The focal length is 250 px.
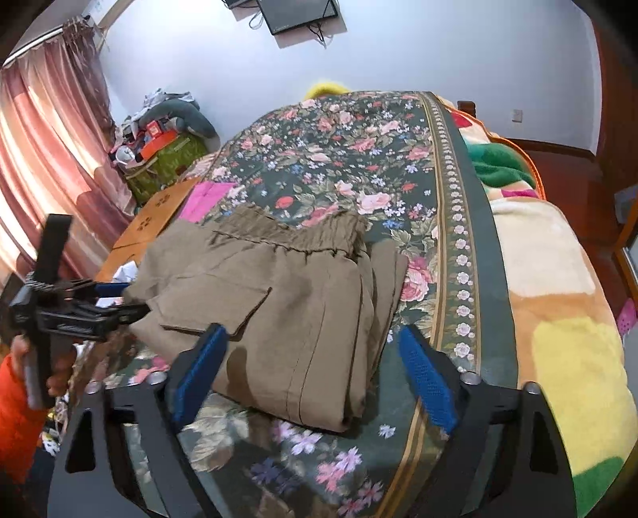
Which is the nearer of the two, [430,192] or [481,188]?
[481,188]

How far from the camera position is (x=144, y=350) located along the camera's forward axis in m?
0.16

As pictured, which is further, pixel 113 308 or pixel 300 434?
pixel 113 308

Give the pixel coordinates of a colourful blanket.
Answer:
(558, 299)

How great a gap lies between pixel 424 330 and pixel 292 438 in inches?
4.49

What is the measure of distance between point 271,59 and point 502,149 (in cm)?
144.9

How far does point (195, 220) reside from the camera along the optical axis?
542mm

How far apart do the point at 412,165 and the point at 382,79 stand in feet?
3.97

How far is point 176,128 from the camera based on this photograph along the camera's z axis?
133.1 centimetres

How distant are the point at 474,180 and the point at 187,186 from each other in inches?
35.98

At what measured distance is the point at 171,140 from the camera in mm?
1332

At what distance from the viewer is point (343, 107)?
23.52 inches

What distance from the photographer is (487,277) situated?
0.16m

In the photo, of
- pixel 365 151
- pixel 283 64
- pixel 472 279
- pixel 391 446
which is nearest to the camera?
pixel 391 446

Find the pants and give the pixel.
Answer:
(287, 303)

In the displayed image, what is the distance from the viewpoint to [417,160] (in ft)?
1.15

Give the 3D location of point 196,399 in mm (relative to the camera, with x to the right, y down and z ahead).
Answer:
(-39, 46, 68)

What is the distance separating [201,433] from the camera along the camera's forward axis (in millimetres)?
109

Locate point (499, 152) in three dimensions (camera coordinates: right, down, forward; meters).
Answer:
(0.289, -0.174, 0.269)
